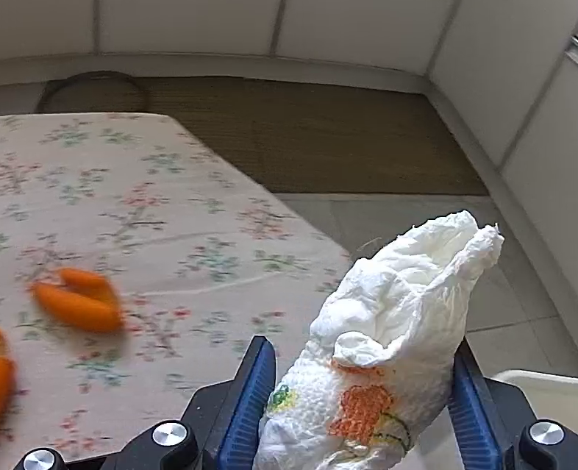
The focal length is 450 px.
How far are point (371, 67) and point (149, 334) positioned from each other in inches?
37.02

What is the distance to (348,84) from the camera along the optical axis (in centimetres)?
109.3

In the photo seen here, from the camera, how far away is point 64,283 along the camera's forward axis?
0.319 metres

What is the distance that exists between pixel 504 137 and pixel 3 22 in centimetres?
109.6

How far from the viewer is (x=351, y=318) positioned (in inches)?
4.02

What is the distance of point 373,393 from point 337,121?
0.948m

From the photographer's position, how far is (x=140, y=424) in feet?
0.873

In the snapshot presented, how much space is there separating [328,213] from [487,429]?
730mm

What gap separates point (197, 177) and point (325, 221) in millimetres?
387

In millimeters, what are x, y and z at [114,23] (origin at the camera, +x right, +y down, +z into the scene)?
(-390, -447, 851)

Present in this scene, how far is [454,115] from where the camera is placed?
3.368 ft

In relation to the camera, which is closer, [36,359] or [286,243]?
[36,359]

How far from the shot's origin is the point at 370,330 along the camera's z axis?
0.100 meters

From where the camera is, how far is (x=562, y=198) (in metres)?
0.659

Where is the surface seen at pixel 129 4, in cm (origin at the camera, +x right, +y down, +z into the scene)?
(-35.2, -47.5, 82.6)

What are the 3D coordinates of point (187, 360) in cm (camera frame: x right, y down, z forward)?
(-7.3, 8.6, 30.3)

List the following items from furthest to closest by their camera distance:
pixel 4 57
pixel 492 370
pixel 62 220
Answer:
pixel 4 57 → pixel 492 370 → pixel 62 220

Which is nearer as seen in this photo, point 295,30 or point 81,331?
point 81,331

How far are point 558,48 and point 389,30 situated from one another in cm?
43.6

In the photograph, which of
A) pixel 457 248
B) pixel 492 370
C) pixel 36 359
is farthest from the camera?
pixel 492 370

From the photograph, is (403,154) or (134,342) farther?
(403,154)

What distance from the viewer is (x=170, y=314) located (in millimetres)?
326

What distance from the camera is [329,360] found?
100 mm
